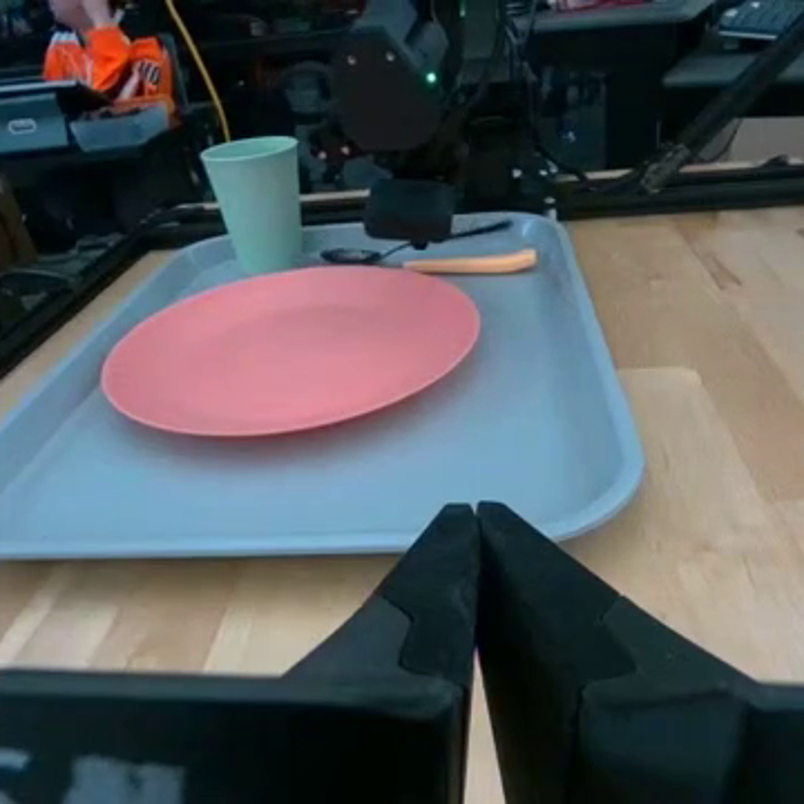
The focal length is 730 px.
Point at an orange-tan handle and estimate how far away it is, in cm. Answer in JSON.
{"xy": [519, 260], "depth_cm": 58.5}
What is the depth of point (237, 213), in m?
0.611
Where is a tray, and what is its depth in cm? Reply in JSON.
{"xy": [77, 487], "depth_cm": 38.9}
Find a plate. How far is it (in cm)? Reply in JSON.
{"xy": [291, 349], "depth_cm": 50.0}
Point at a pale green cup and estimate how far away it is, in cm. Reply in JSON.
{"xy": [251, 166], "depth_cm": 58.8}
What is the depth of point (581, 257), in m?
0.622
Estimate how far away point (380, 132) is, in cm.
44.7
